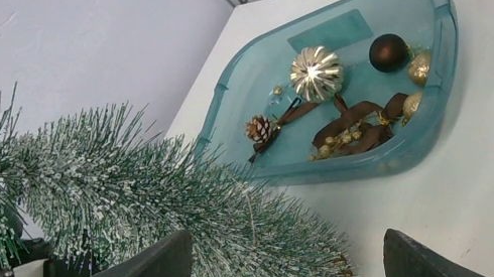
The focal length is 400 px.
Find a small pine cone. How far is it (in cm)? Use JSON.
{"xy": [259, 128], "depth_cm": 59.5}
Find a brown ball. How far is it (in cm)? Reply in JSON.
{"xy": [389, 49], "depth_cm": 48.4}
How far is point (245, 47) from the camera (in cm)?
62.5
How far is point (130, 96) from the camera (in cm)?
84.0
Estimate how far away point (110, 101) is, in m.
0.817
